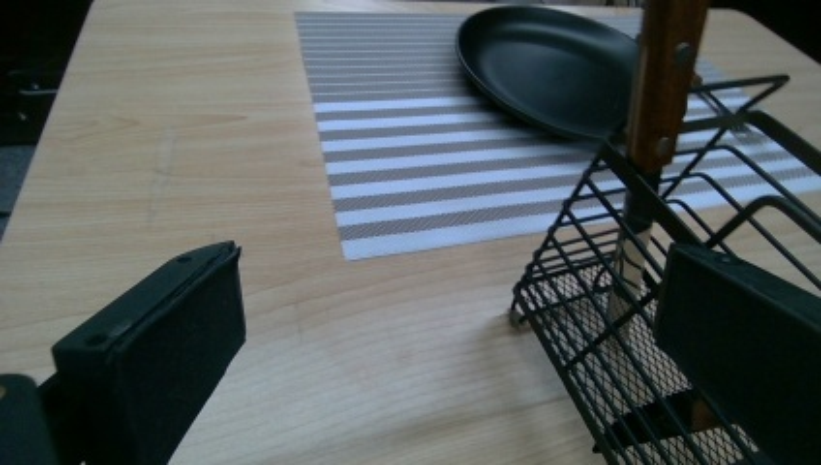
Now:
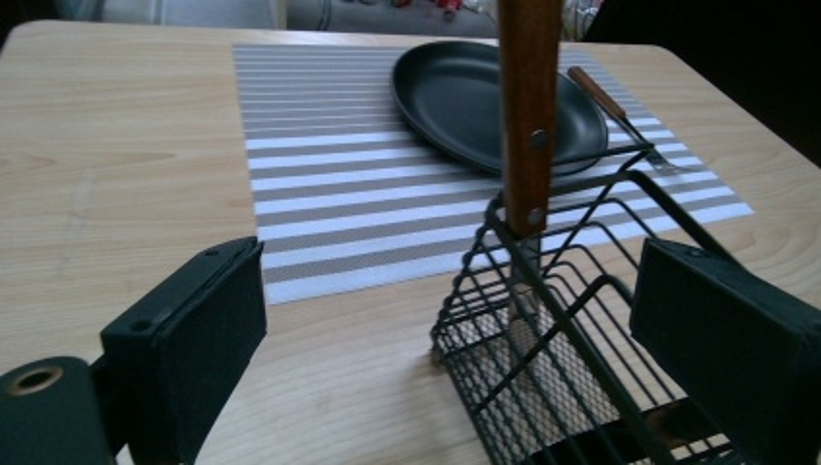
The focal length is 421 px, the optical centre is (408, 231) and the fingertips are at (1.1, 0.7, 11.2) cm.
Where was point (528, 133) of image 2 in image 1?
[673, 46]
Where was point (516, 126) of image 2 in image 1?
[661, 36]
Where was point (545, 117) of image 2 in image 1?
[695, 26]
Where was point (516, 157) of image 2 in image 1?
[654, 76]
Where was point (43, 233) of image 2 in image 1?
[132, 188]
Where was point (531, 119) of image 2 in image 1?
[680, 27]
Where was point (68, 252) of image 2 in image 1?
[155, 206]
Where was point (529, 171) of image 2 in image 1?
[667, 92]
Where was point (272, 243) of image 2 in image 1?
[344, 202]
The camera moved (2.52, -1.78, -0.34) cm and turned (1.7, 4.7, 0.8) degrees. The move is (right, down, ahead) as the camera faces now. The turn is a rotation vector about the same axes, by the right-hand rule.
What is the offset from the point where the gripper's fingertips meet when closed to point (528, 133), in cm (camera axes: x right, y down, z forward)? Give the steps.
In image 1: (673, 46)
Lens distortion: small
Without the rotation = (673, 46) rotated by (-1.7, -4.7, -0.8) degrees = (622, 65)
Parallax in x = 622 - 528 = 94 px
Pixels from centre = 622 - 408 = 214 px
Depth = (focal length * move right - pixels from centre * move ahead) / parallax = (421 * 2.52 - 214 * (-0.34)) / 94 = (1060.92 - (-72.76)) / 94 = 1133.68 / 94 = 12.1 cm
Right of the camera = (x - centre x) * depth / focal length = (528 - 408) * 12.1 / 421 = 3.4 cm
Down from the camera = (y - centre y) * depth / focal length = (133 - 231) * 12.1 / 421 = -2.8 cm
Offset = (right, down, depth) - fingertips = (3.4, -2.8, 12.1) - (1.1, 0.7, 11.2) = (2.3, -3.5, 0.9) cm
Would the fingertips close on that exact spot? no
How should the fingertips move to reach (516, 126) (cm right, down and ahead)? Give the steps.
In image 1: (661, 36)
Lens distortion: small
Without the rotation = (661, 36) rotated by (-1.7, -4.7, -0.8) degrees = (611, 56)
Parallax in x = 611 - 516 = 95 px
Pixels from centre = 611 - 408 = 203 px
Depth = (focal length * move right - pixels from centre * move ahead) / parallax = (421 * 2.52 - 203 * (-0.34)) / 95 = (1060.92 - (-69.02)) / 95 = 1129.94 / 95 = 11.9 cm
Right of the camera = (x - centre x) * depth / focal length = (516 - 408) * 11.9 / 421 = 3.1 cm
Down from the camera = (y - centre y) * depth / focal length = (126 - 231) * 11.9 / 421 = -3.0 cm
Offset = (right, down, depth) - fingertips = (3.1, -3.0, 11.9) - (1.1, 0.7, 11.2) = (2.0, -3.7, 0.7) cm
Would the fingertips close on that exact spot? no
